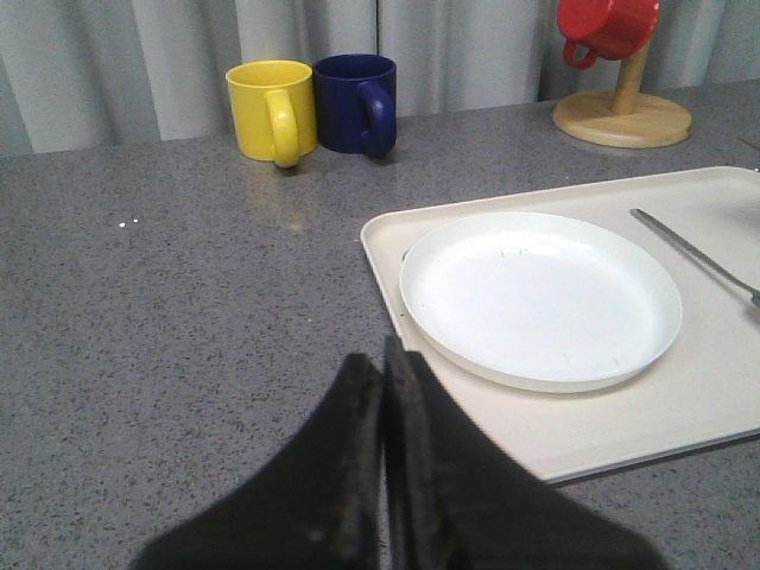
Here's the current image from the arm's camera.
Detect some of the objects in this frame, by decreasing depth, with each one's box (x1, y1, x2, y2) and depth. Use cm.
1. wooden mug holder: [552, 42, 692, 148], 65.5 cm
2. dark blue mug: [314, 55, 397, 157], 58.5 cm
3. yellow mug: [226, 61, 318, 167], 55.9 cm
4. metal utensil: [629, 209, 760, 308], 46.8 cm
5. white plate: [399, 211, 682, 393], 40.8 cm
6. beige tray: [361, 167, 760, 482], 34.1 cm

